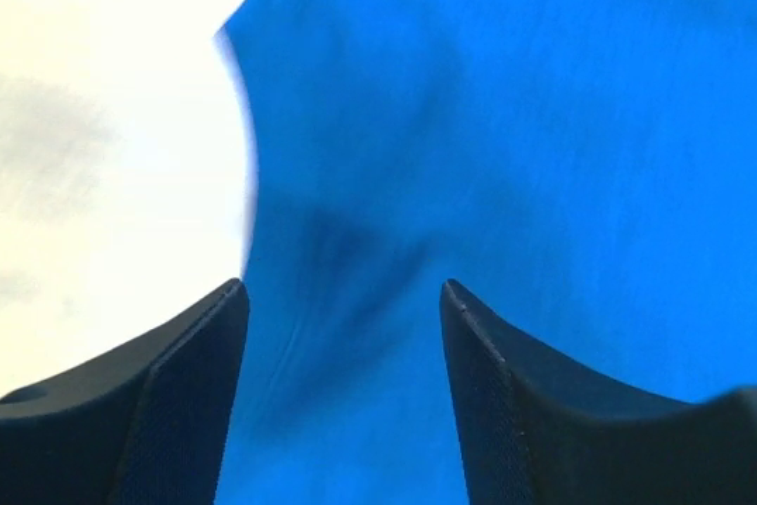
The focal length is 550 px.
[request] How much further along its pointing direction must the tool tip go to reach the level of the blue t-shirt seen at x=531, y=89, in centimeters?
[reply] 6.3 cm
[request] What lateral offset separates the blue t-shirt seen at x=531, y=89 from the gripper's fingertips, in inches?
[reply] 2.3 in right
